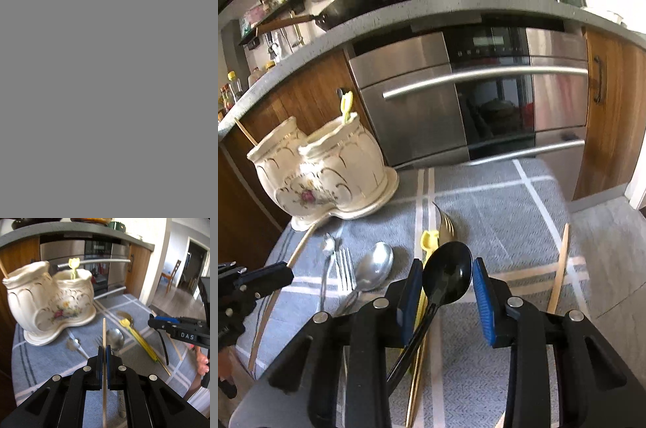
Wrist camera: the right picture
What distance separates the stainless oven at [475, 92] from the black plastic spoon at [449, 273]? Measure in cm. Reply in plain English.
It's about 41.1 cm.

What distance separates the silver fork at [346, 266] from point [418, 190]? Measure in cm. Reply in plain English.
It's about 13.0 cm.

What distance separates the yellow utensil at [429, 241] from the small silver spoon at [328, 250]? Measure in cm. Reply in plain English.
It's about 13.0 cm.

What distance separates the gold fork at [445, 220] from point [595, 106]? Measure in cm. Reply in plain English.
It's about 60.0 cm.

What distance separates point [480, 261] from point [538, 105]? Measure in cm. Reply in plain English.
It's about 48.4 cm.

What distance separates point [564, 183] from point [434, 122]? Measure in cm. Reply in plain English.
It's about 48.7 cm.

